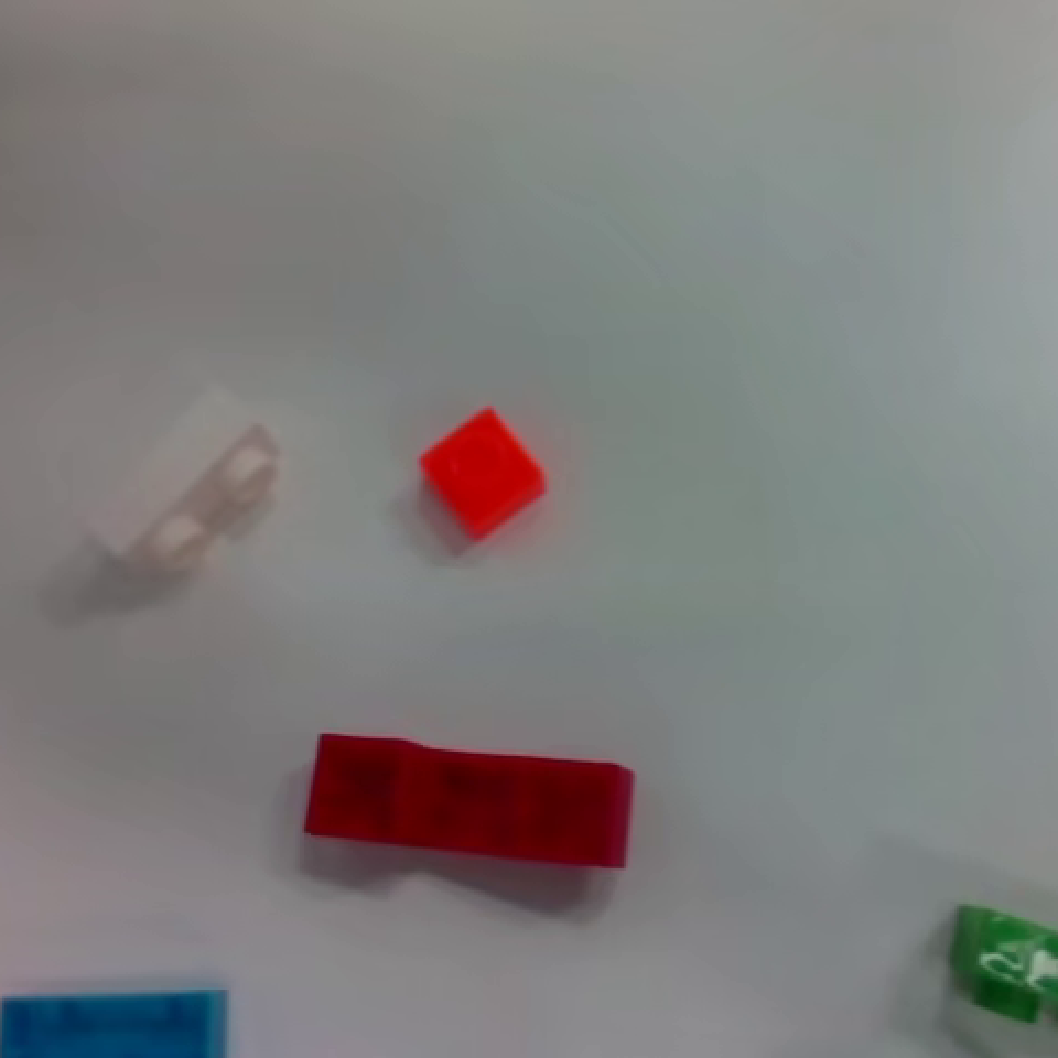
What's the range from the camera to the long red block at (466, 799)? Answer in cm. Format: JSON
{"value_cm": 20.8}
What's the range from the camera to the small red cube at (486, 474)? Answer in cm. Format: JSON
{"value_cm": 22.2}
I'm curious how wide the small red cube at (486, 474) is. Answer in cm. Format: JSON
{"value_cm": 1.6}
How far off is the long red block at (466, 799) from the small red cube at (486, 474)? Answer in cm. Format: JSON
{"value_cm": 5.3}
